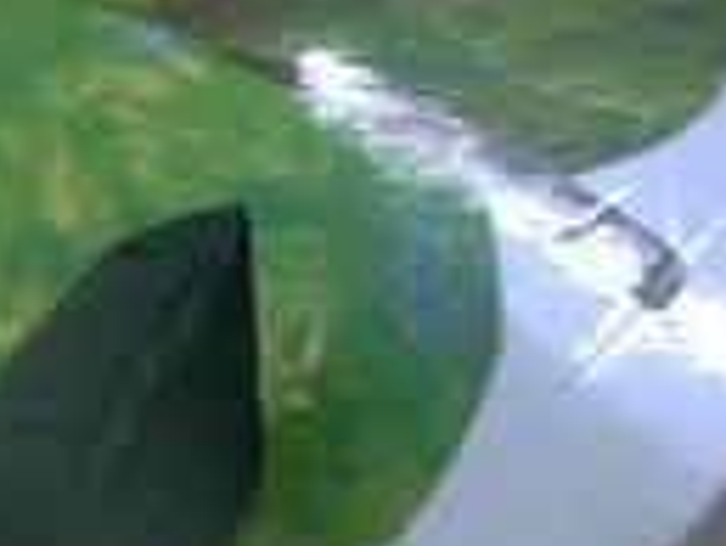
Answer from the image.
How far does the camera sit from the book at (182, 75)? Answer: about 13.9cm
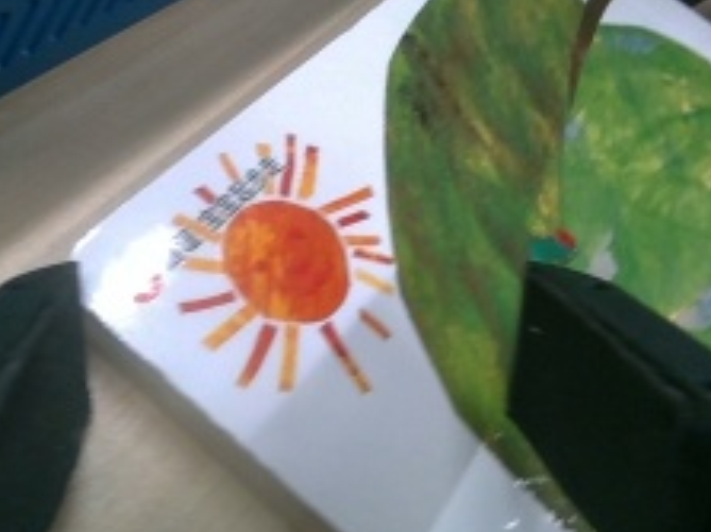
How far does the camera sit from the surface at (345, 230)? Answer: about 12.6cm
